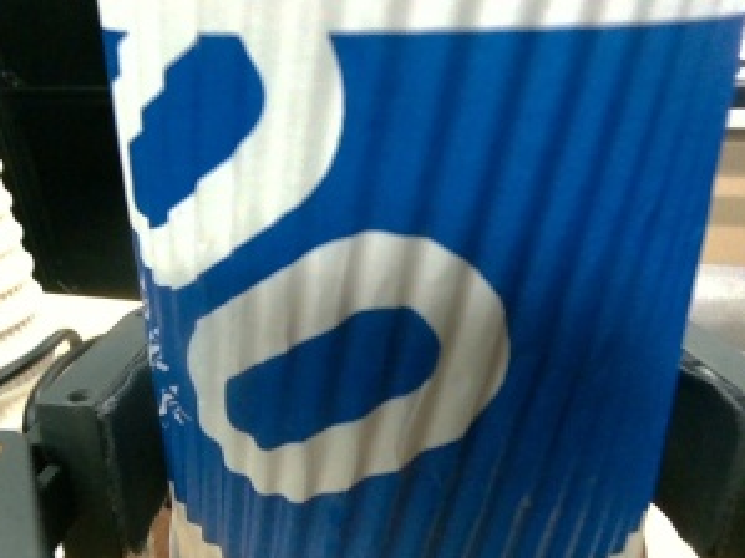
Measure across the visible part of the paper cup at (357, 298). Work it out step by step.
Actual size ≈ 5.2 cm
Edges: (148, 298), (686, 298)
Apparent size = 686 - 148 = 538 px
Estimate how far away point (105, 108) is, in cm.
128.6
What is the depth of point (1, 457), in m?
0.06
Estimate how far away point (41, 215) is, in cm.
141.6
